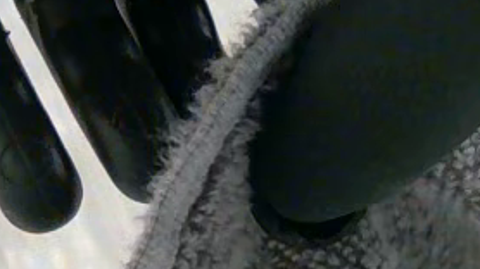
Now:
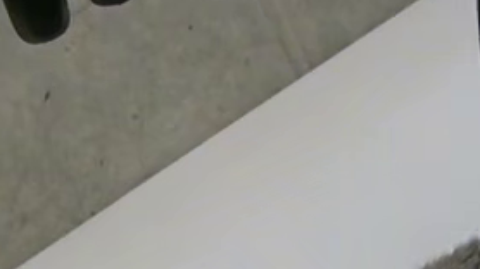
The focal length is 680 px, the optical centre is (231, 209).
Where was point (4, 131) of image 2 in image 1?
out of view
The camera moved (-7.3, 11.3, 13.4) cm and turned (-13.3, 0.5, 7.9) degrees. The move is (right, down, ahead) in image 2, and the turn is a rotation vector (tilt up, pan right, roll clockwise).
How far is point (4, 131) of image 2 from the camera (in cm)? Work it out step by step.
In image 1: out of view, so can't triangulate
Depth ≈ 51.6 cm
